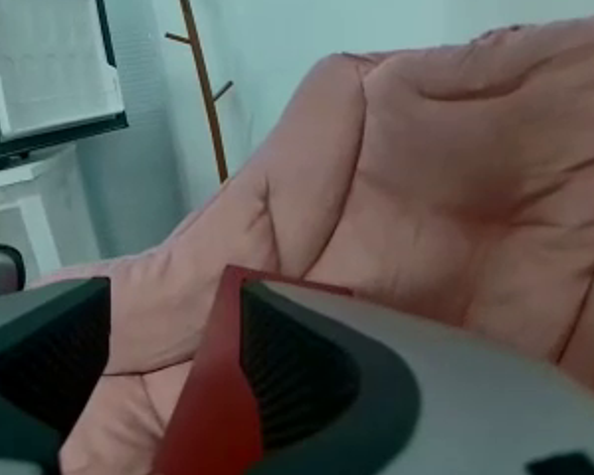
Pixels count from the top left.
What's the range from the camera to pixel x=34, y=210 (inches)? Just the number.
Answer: 17
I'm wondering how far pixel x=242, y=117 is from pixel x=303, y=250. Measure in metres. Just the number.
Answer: 0.81
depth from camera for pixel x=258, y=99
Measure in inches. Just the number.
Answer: 38
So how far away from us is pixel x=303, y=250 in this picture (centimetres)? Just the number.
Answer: 49
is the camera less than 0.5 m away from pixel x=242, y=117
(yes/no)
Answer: No.
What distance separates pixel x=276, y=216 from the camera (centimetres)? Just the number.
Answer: 49
